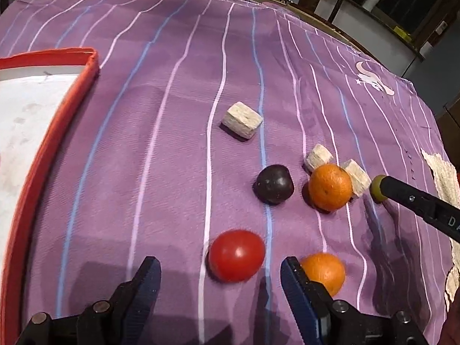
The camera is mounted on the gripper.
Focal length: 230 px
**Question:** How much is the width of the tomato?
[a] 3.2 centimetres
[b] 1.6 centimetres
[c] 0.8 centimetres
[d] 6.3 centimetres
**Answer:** a

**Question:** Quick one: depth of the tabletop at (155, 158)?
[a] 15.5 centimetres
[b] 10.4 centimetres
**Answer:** a

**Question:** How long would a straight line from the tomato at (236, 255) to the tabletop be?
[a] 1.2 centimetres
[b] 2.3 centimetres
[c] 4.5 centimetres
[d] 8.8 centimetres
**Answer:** d

